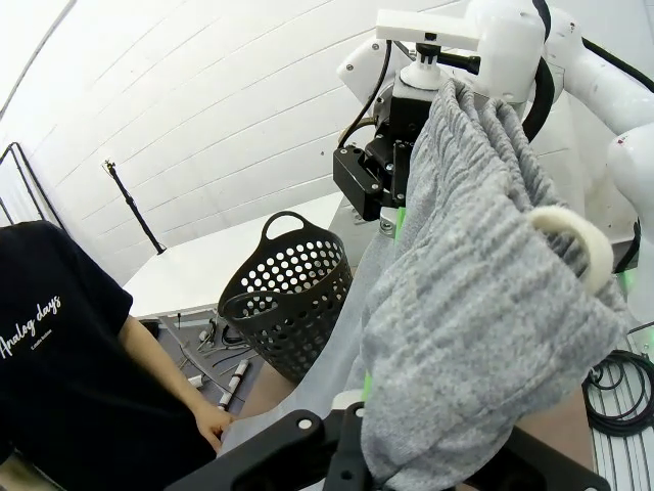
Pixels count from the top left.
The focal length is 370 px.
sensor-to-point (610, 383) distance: 0.47 m
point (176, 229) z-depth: 2.38 m
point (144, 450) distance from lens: 0.50 m
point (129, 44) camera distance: 1.65 m
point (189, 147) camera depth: 1.97 m
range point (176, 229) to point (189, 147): 0.65 m
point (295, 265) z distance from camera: 0.73 m
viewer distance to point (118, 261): 2.79 m
